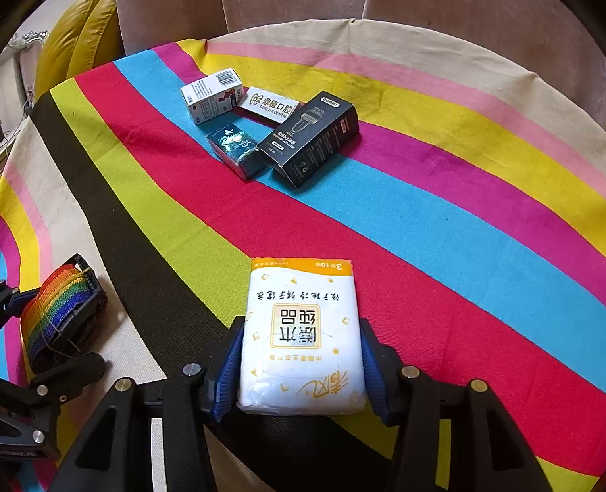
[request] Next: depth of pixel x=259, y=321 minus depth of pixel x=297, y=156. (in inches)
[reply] -3.0in
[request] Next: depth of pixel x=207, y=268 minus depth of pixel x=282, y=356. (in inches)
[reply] 2.5in
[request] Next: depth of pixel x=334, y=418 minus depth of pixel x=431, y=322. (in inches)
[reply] -1.1in
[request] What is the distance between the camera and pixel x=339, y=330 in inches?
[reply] 3.9in
